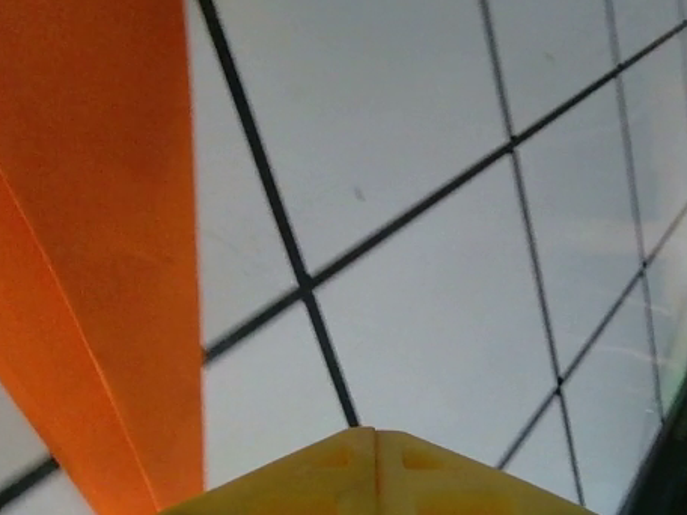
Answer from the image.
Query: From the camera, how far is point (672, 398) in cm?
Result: 34.5 cm.
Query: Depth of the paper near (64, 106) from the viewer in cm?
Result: 9.8 cm.
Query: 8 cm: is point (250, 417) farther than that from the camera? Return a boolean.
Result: True
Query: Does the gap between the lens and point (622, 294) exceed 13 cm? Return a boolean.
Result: True
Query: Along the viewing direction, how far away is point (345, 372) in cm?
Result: 15.0 cm.
